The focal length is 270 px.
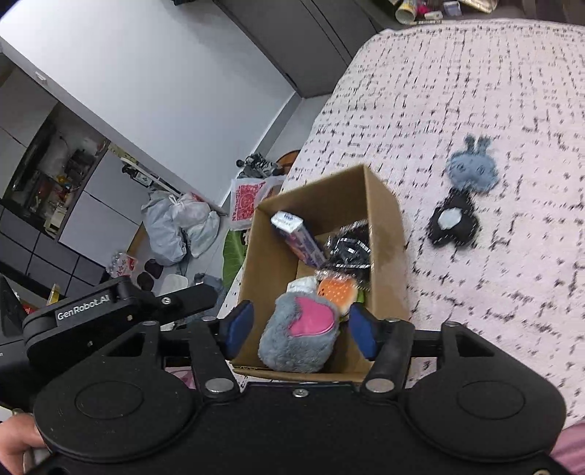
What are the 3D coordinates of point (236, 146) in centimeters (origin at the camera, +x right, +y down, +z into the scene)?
(-34.3, -50.3, 137.0)

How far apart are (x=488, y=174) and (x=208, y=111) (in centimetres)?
130.9

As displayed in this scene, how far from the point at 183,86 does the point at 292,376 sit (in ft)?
4.409

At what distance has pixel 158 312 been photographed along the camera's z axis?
0.138 metres

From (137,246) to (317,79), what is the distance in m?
1.915

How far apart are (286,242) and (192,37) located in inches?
52.97

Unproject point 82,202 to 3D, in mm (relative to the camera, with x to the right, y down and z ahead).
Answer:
(-1781, -310, 1680)

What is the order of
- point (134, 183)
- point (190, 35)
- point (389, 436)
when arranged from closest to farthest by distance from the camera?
point (389, 436) < point (190, 35) < point (134, 183)

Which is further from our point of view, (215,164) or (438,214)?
(215,164)

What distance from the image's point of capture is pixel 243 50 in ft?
4.078

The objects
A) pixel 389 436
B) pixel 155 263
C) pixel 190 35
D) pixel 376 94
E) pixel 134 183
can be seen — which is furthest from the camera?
pixel 134 183

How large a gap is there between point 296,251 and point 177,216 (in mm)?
1127

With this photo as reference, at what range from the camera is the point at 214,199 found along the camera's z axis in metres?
1.347

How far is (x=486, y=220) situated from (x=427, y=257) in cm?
7.8

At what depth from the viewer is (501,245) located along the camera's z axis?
216mm

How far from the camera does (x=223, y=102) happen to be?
125.1cm

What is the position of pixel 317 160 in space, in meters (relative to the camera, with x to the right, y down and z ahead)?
(0.027, -0.134, 0.441)

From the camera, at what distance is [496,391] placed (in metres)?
0.044

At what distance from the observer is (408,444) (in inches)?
1.46

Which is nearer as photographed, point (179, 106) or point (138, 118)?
point (138, 118)

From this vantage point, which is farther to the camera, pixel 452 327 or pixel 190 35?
pixel 190 35

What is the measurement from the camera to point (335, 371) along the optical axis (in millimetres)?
265

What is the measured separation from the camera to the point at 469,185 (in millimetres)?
257
